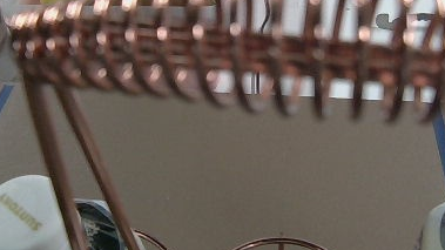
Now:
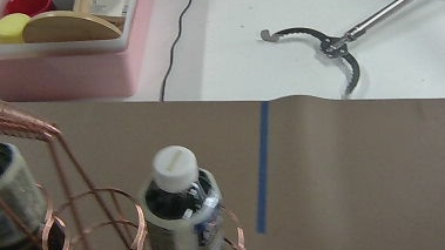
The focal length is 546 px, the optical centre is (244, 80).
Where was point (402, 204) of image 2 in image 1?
out of view
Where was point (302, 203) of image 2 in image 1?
out of view
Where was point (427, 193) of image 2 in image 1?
out of view
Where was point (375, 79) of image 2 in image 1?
out of view
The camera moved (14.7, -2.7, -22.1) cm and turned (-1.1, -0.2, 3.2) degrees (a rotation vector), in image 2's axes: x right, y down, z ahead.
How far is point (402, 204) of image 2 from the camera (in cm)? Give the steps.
Same point in image 1: out of view, so can't triangulate
Depth ≈ 60.1 cm
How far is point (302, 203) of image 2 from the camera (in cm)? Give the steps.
Same point in image 1: out of view, so can't triangulate
Depth ≈ 61.0 cm
